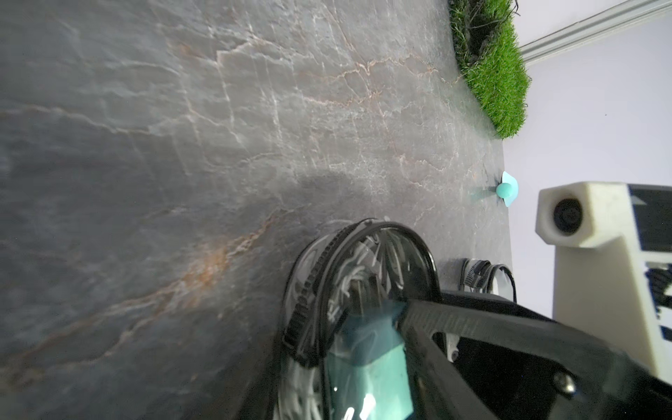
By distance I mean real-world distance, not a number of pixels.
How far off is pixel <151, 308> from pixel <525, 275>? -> 72.5 centimetres.
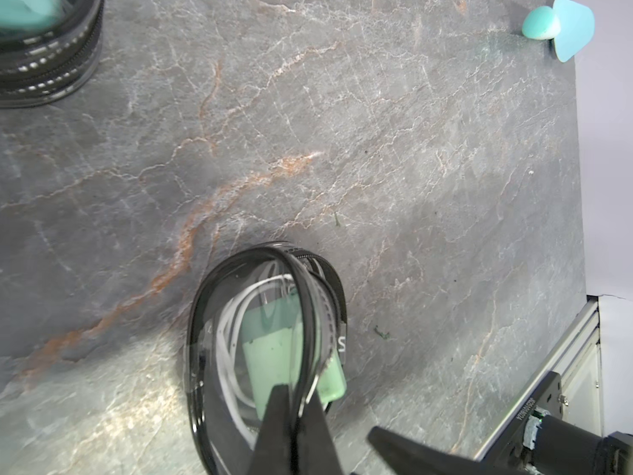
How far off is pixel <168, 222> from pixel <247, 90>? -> 8.0 centimetres.
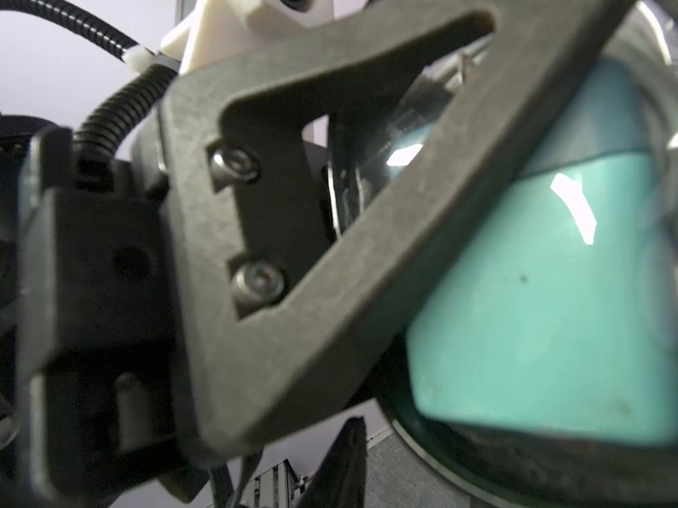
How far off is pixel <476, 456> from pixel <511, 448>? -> 0.6 centimetres.
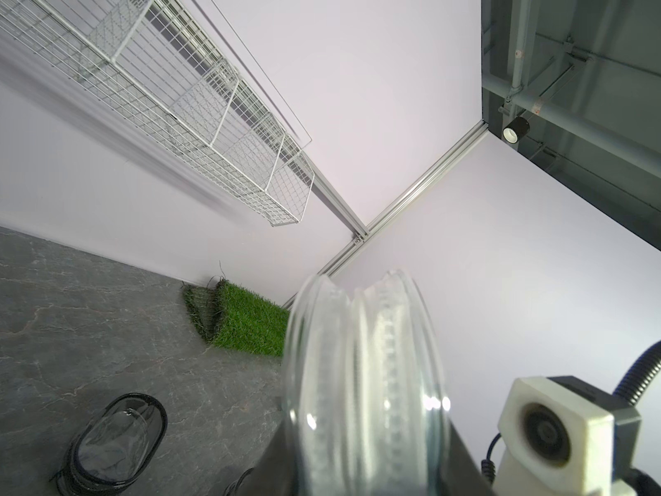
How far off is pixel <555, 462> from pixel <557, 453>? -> 0.3 centimetres.
